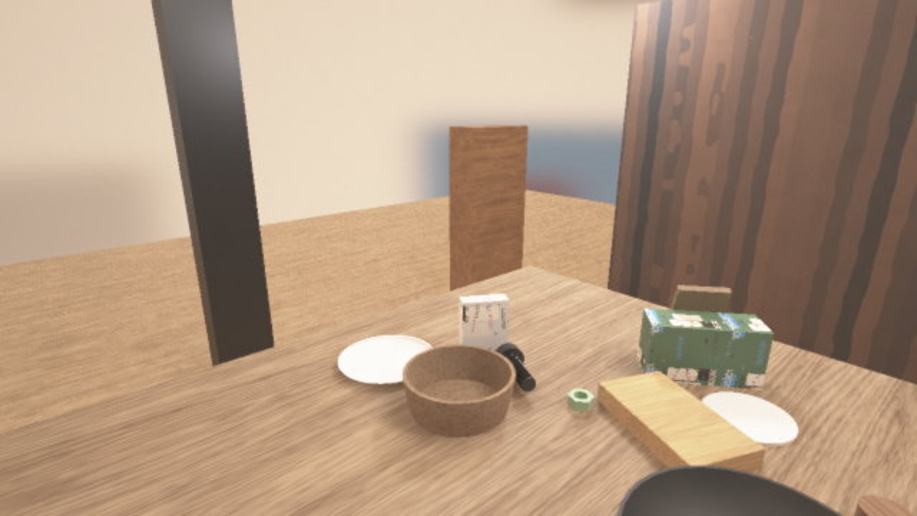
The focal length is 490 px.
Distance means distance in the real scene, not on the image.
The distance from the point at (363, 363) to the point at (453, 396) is 14.7 cm.
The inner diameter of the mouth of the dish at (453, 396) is 11.9 cm.
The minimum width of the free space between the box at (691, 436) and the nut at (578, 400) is 1.2 cm.
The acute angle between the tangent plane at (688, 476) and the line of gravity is 23 deg.
